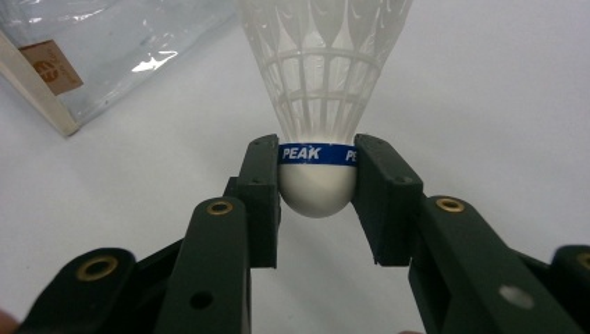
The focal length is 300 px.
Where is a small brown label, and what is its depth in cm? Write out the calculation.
Pixel: (43, 54)
Endpoints: (39, 74), (64, 56)
Span in the image = √((64 - 39)² + (74 - 56)²) = 31 px
Real span ≈ 1.7 cm
Depth = focal length · real span / span in the image = 300 · 1.7 / 31 = 16.5 cm
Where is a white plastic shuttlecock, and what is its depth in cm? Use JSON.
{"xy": [322, 41], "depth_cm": 8.2}
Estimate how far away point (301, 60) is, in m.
0.085
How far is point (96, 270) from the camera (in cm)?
5.6
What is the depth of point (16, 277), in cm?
16.4
